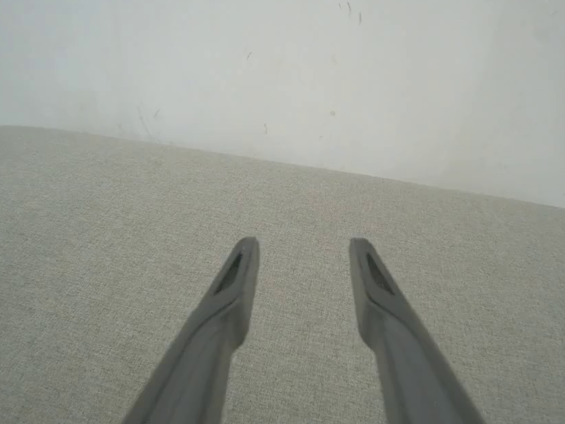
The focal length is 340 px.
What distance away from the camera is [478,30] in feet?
1.492

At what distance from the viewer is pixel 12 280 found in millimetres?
292

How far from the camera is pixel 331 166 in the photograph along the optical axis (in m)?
0.646

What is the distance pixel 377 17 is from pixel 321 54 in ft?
0.330

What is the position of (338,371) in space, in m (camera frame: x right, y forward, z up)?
(0.039, 0.234, -0.111)

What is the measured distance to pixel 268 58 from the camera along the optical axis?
0.562m

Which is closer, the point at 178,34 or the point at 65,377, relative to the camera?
the point at 65,377

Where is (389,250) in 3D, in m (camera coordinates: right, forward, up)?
(0.107, 0.333, -0.038)

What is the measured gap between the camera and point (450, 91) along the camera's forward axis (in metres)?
0.512

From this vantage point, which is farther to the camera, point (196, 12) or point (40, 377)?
point (196, 12)

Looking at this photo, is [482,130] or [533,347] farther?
[482,130]

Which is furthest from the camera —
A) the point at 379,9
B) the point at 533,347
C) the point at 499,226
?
the point at 379,9

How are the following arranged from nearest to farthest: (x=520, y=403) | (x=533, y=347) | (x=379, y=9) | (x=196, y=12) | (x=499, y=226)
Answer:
1. (x=520, y=403)
2. (x=533, y=347)
3. (x=499, y=226)
4. (x=379, y=9)
5. (x=196, y=12)

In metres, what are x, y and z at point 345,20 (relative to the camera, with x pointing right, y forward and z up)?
(0.095, 0.496, 0.290)

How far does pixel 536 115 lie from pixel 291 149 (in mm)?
415

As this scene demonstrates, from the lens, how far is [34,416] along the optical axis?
0.219 meters

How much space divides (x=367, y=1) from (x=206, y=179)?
347 mm

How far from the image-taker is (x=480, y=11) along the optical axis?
0.442 metres

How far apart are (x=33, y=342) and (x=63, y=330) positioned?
0.066 ft

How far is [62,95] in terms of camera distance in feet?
2.361

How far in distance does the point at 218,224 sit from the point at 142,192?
0.112 metres

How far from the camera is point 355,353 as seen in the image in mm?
244

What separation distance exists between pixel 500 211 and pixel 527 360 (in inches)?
8.90
